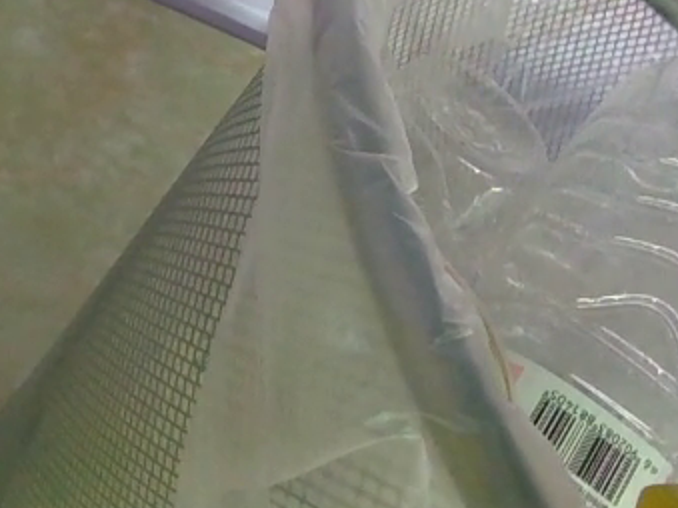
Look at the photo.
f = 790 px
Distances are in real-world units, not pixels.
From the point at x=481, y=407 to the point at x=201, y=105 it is 46 cm.
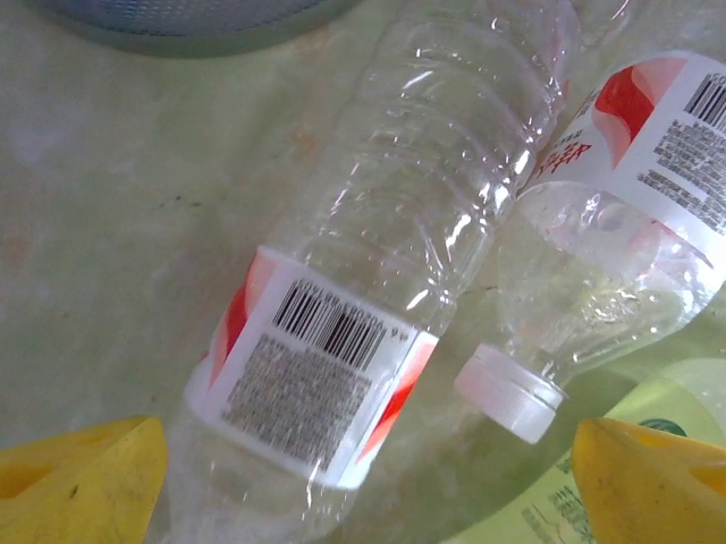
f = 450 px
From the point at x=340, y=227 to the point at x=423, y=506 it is 12 cm.
